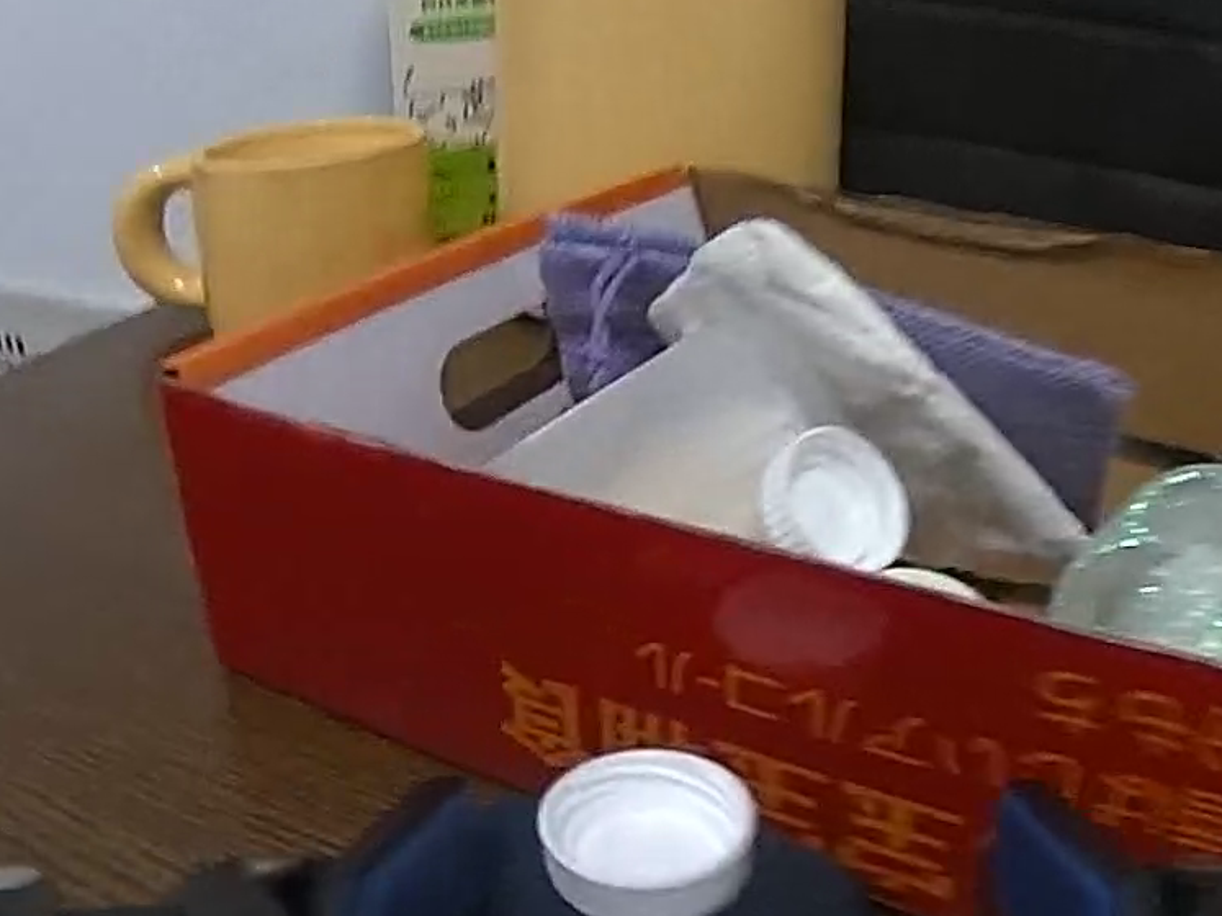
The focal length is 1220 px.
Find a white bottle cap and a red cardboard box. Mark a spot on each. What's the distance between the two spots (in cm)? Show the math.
White bottle cap: at (642, 836), depth ~ 15.8 cm
Red cardboard box: at (506, 630), depth ~ 20.0 cm
Gap across the image ~ 3.5 cm
Depth gap = 20.0 - 15.8 = 4.2 cm
Distance = sqrt(gap across the image**2 + depth gap**2) = sqrt(3.5**2 + 4.2**2) = 5.5 cm
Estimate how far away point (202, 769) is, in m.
0.225
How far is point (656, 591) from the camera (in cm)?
18.0
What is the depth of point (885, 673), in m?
0.168
